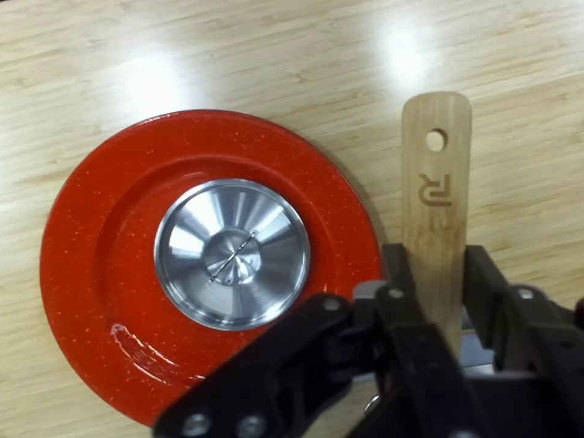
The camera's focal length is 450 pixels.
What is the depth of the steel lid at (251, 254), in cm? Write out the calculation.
Actual size ≈ 12.1 cm
Endpoints: (154, 254), (309, 254)
Size in the image = 309 - 154 = 155 px
Depth = focal length × actual size / size in the image = 450 × 12.1 / 155 = 35.1 cm
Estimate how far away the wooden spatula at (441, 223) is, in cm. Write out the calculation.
Actual size ≈ 2.3 cm
Endpoints: (401, 222), (466, 224)
Size in the image = √((466 - 401)² + (224 - 222)²) = 65 px
Depth = focal length × actual size / size in the image = 450 × 2.3 / 65 = 15.9 cm
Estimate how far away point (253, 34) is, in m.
0.34
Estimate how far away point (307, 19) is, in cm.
34.0
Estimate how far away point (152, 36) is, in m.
0.34
